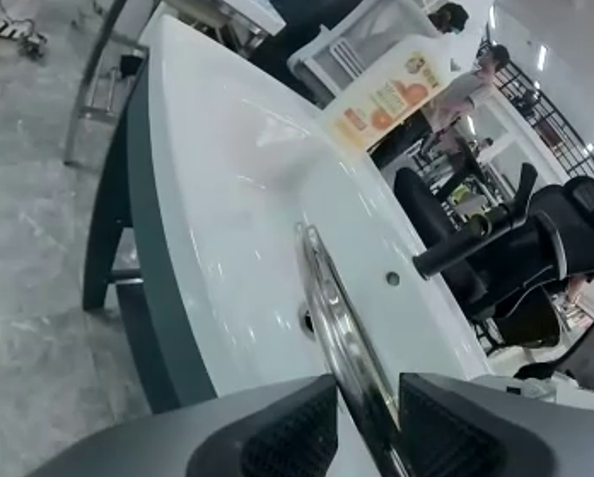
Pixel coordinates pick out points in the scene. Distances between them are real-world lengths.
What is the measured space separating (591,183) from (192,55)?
1.339m

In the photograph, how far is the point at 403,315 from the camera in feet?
1.052

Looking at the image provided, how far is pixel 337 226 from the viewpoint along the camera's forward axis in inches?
15.44

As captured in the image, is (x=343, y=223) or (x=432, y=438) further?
(x=343, y=223)

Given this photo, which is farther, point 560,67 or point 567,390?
point 560,67

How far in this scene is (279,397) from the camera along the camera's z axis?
8.3 cm

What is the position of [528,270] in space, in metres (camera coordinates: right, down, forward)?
(0.576, 0.082, 0.482)

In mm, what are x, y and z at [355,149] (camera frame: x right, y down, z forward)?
(96, -154, 422)

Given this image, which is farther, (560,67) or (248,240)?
(560,67)

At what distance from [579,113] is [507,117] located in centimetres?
172.9

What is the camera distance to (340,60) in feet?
3.079

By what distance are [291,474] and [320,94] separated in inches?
44.99

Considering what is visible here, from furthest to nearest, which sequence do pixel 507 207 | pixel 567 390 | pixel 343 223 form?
pixel 343 223 > pixel 507 207 > pixel 567 390

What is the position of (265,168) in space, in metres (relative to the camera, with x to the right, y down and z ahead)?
(-0.048, -0.103, 0.384)

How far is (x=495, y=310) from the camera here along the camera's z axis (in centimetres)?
67.5

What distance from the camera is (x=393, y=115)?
372 mm

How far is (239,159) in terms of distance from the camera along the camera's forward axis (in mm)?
351

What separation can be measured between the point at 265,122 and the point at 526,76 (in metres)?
6.975

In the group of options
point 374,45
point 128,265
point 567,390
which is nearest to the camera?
point 567,390

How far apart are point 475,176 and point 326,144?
83.7 cm

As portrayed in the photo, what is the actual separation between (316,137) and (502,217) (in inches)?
11.45

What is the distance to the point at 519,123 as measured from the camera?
12.559 ft

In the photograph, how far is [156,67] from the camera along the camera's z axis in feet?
0.676
